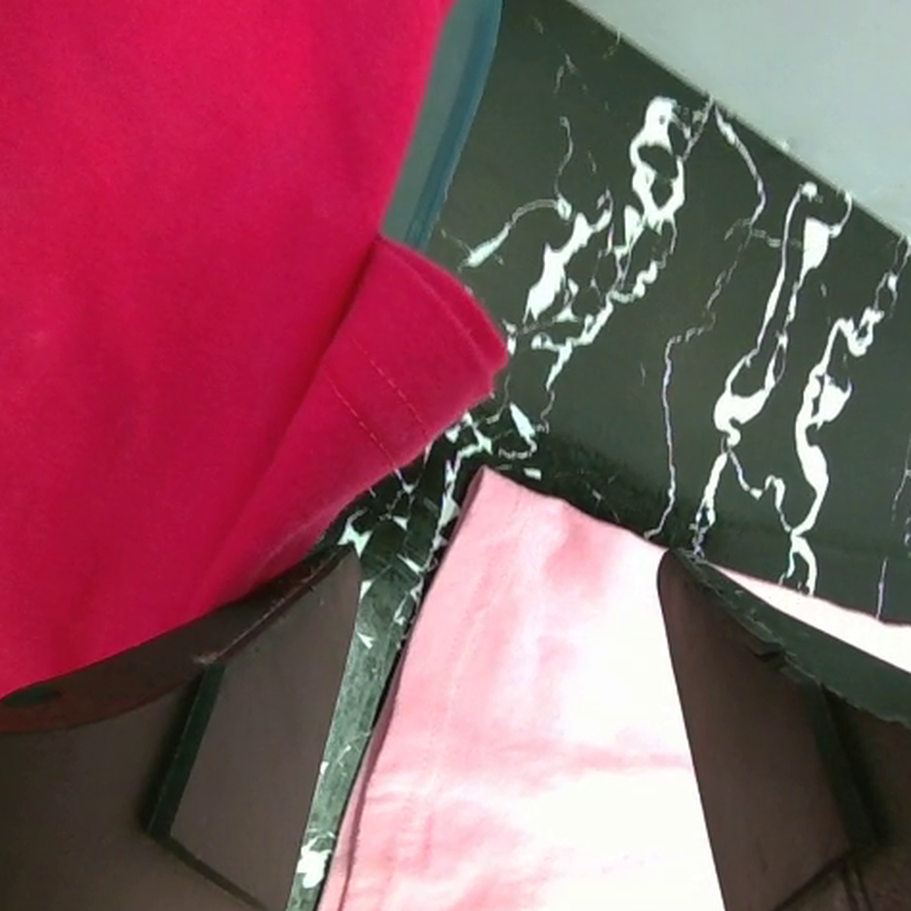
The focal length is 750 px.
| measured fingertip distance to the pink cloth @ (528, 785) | 13 cm |
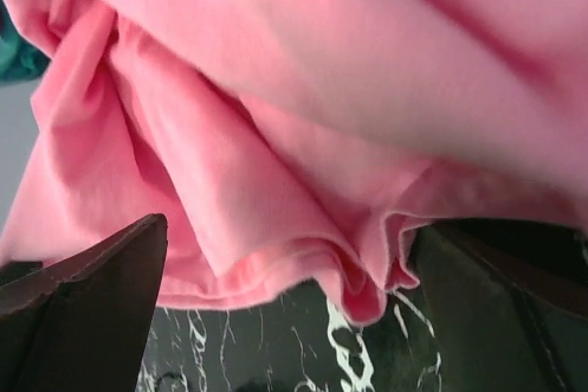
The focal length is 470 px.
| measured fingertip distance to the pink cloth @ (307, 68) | 7 cm |
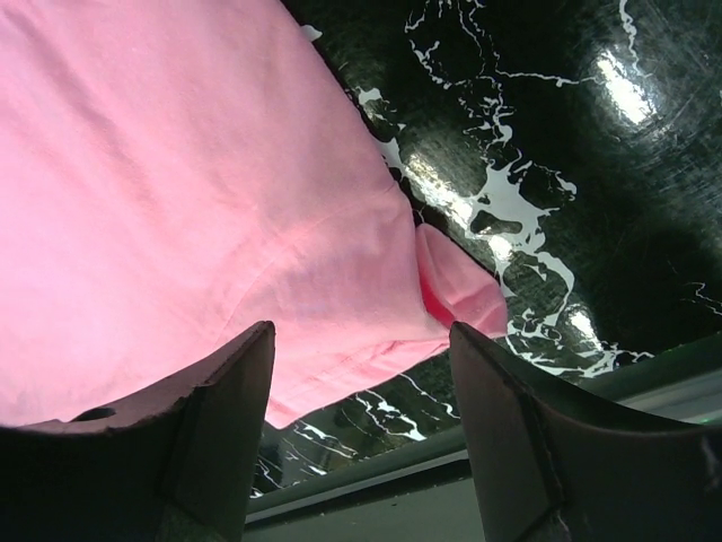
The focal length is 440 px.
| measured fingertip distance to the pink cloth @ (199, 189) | 9 cm |
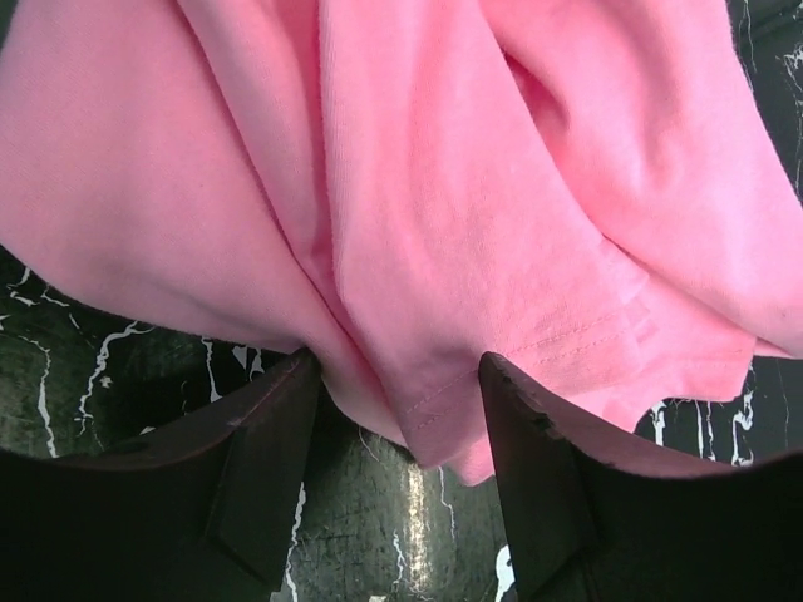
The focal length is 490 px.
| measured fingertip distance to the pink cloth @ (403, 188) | 5 cm |
